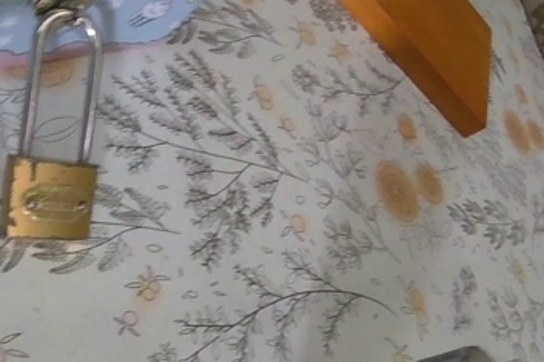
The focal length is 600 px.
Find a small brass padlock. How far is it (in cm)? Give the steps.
Position in the image: (50, 196)
Endpoints: (44, 237), (72, 10)
Apparent span = sqrt((72 - 44)**2 + (237 - 10)**2) = 229 px
Actual span ~ 7.2 cm
Distance from the camera = focal length * actual span / apparent span = 600 * 7.2 / 229 = 18.9 cm
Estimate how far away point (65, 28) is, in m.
0.21
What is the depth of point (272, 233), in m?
0.28
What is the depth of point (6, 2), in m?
0.17
